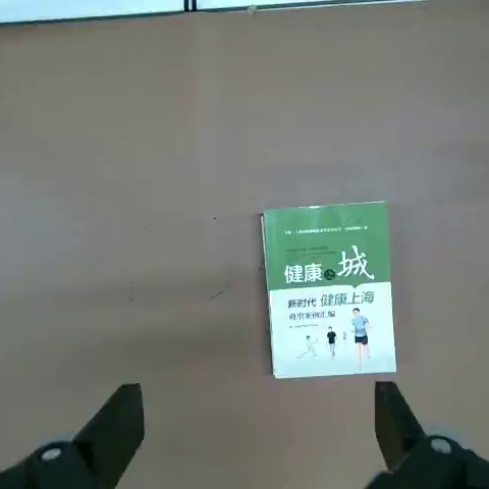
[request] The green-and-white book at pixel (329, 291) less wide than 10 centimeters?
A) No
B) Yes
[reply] A
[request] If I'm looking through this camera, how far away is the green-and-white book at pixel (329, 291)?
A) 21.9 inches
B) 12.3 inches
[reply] A
